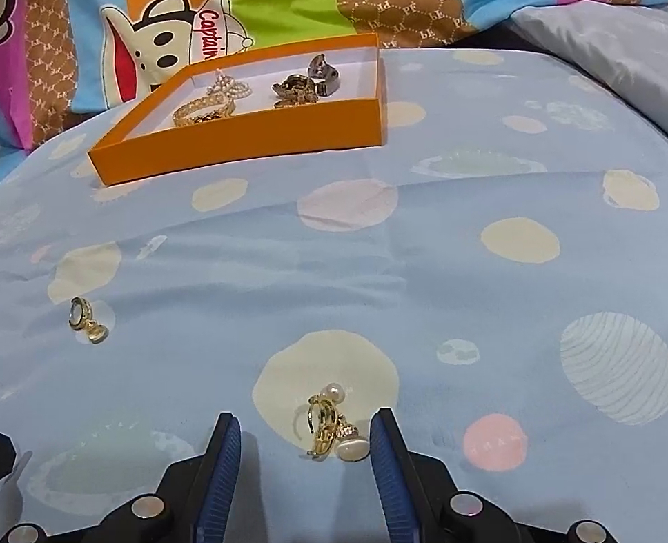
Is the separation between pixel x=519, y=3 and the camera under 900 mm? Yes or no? Yes
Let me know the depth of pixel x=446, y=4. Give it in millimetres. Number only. 422
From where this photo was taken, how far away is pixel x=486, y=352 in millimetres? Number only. 136
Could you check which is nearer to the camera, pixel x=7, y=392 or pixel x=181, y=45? pixel x=7, y=392
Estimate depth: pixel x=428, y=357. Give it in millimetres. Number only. 139
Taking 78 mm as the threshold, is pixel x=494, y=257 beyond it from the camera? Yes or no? Yes
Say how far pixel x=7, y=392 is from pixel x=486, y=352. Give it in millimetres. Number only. 213
